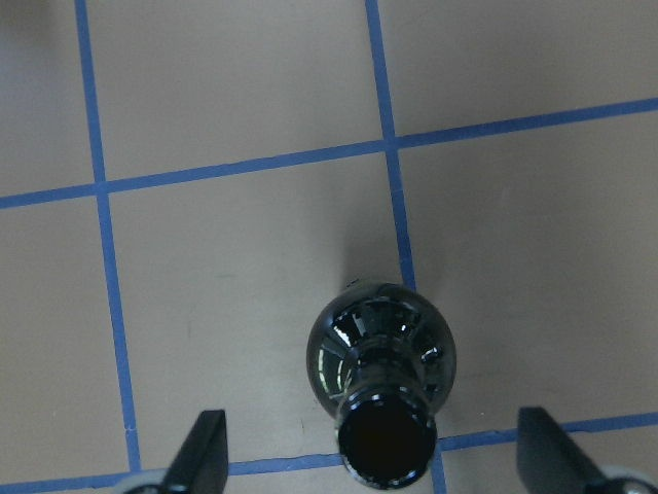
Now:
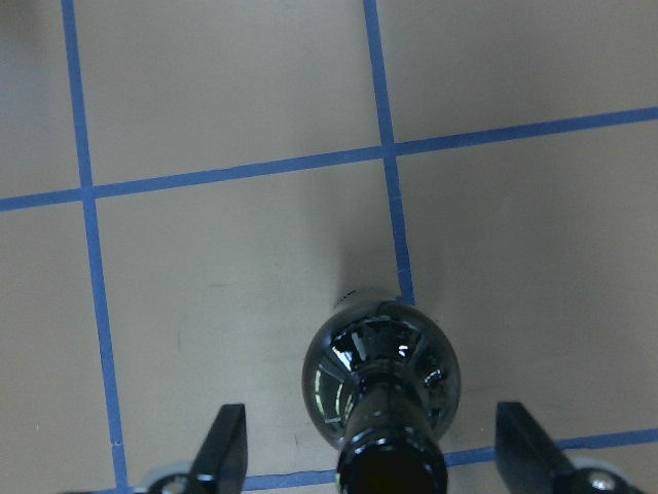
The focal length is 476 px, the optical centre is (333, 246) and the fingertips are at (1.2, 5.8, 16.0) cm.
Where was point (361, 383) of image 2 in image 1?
[360, 357]
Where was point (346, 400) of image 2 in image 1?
[346, 375]
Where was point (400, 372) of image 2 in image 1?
[398, 347]
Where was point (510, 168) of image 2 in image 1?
[510, 159]
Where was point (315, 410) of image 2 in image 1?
[319, 387]
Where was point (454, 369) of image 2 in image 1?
[451, 349]
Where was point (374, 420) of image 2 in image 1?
[369, 381]
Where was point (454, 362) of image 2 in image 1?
[451, 343]
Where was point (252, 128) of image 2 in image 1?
[258, 123]
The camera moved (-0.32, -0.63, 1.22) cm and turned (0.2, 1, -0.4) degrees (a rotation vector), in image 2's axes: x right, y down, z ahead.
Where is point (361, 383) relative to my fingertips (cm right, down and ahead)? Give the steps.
Same point in image 1: (360, 357)
Lens distortion: small
With the camera's turn undone = (360, 357) rotated by (-0.2, -1, 0.4) degrees = (351, 359)
Parallax in y = 359 − 383 = -24 px
Pixels from centre = 359 − 246 = 113 px
Depth = (focal length × move down − pixels from centre × move ahead) ÷ parallax = (476 × (-0.63) − 113 × 1.22) ÷ (-24) = (-299.88 − 137.86) ÷ (-24) = -437.74 ÷ (-24) = 18.2 cm
Right of the camera = (x − centre x) × depth ÷ focal length = (361 − 333) × 18.2 ÷ 476 = 1.1 cm
Down from the camera = (y − centre y) × depth ÷ focal length = (383 − 246) × 18.2 ÷ 476 = 5.2 cm
Offset = (right, down, depth) − fingertips = (1.1, 5.2, 18.2) − (1.2, 5.8, 16.0) = (-0.1, -0.6, 2.2) cm
Between the fingers? no
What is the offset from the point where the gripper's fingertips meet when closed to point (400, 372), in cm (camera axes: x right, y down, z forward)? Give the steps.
Same point in image 1: (398, 347)
Lens distortion: small
With the camera's turn undone = (398, 347) rotated by (-0.2, -1, 0.4) degrees = (389, 349)
Parallax in y = 349 − 372 = -23 px
Pixels from centre = 349 − 246 = 103 px
Depth = (focal length × move down − pixels from centre × move ahead) ÷ parallax = (476 × (-0.63) − 103 × 1.22) ÷ (-23) = (-299.88 − 125.66) ÷ (-23) = -425.54 ÷ (-23) = 18.5 cm
Right of the camera = (x − centre x) × depth ÷ focal length = (400 − 333) × 18.5 ÷ 476 = 2.6 cm
Down from the camera = (y − centre y) × depth ÷ focal length = (372 − 246) × 18.5 ÷ 476 = 4.9 cm
Offset = (right, down, depth) − fingertips = (2.6, 4.9, 18.5) − (1.2, 5.8, 16.0) = (1.4, -0.9, 2.5) cm
Between the fingers? no
